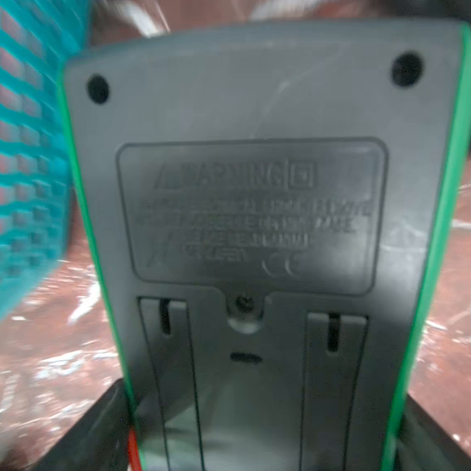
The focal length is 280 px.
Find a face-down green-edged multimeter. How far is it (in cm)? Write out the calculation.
Pixel: (263, 267)
Edges: (92, 251), (443, 251)
Size in pixels = 443 − 92 = 351 px
Actual size ≈ 7.8 cm
Depth = focal length × actual size / size in pixels = 280 × 7.8 / 351 = 6.2 cm
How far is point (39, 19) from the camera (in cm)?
10.4
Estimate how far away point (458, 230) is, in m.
0.15
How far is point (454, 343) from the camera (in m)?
0.15
